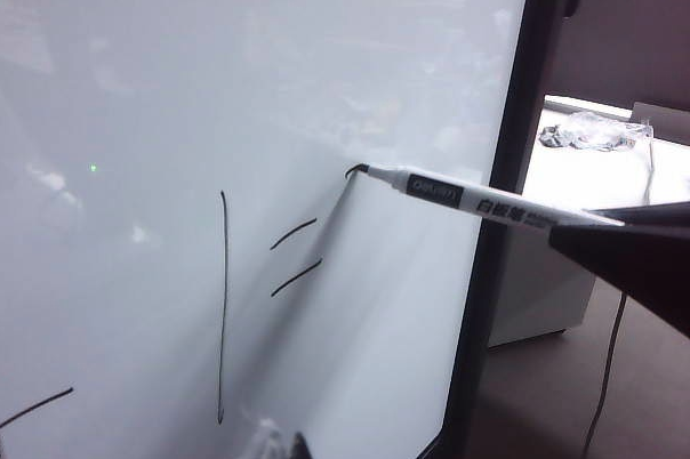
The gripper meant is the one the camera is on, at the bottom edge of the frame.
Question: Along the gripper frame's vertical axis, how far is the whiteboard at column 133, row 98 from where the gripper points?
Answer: 3.8 centimetres up

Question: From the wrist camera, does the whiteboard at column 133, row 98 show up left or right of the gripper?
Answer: left

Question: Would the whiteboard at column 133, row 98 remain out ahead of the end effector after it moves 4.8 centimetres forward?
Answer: yes

